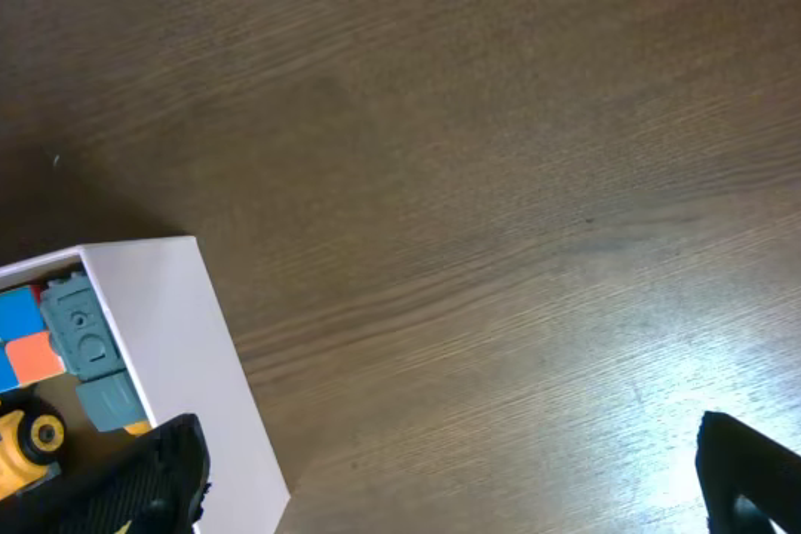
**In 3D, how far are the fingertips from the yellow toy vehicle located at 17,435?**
I estimate 30.9 cm.

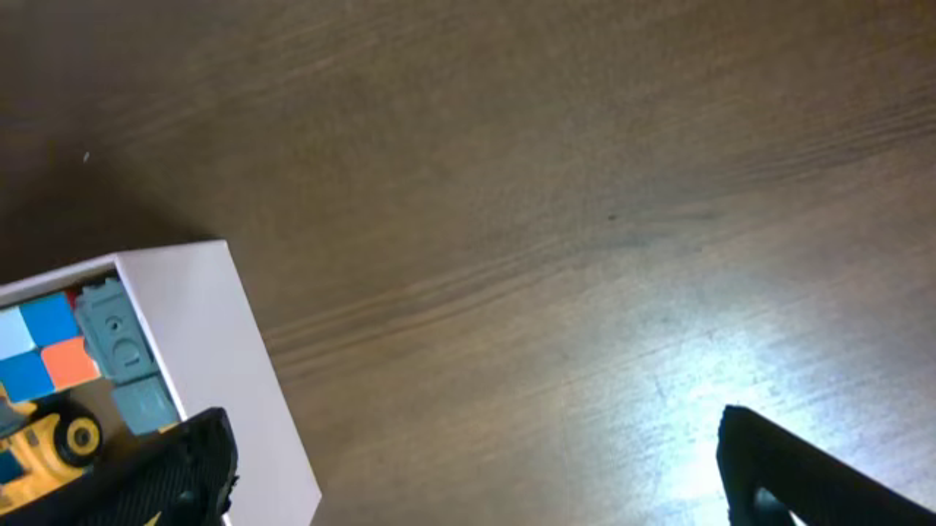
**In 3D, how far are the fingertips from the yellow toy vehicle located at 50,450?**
I estimate 30.6 cm.

